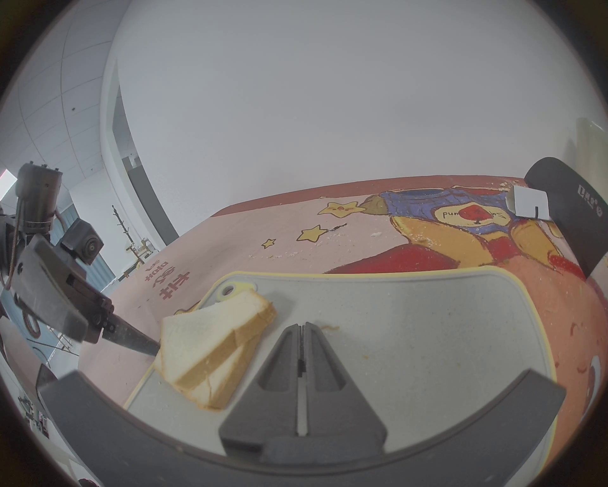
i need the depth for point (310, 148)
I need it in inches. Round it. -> Roughly 14 inches
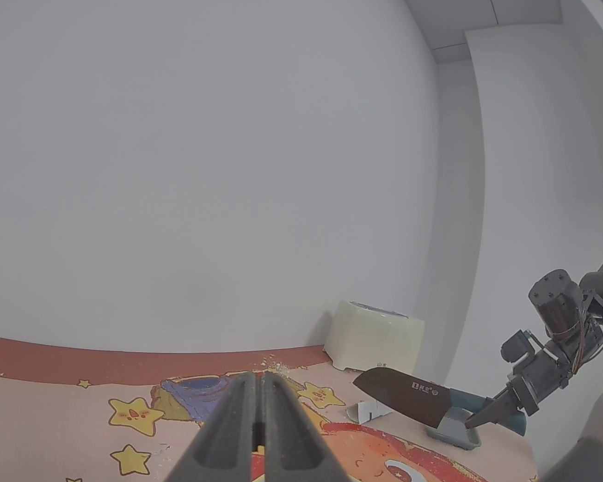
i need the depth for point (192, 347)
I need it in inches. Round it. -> Roughly 15 inches
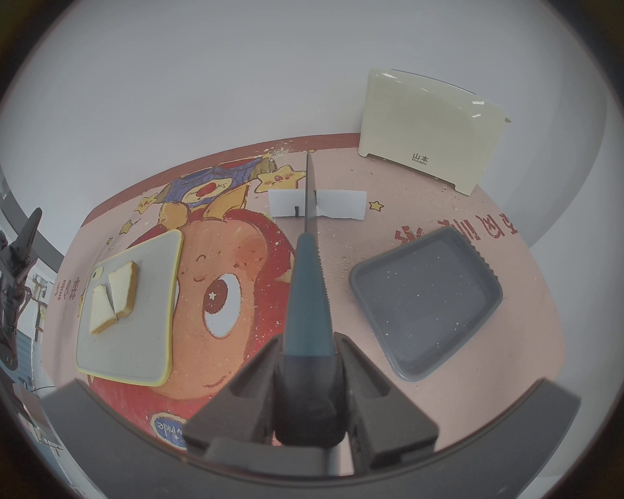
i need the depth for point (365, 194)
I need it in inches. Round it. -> Roughly 7 inches
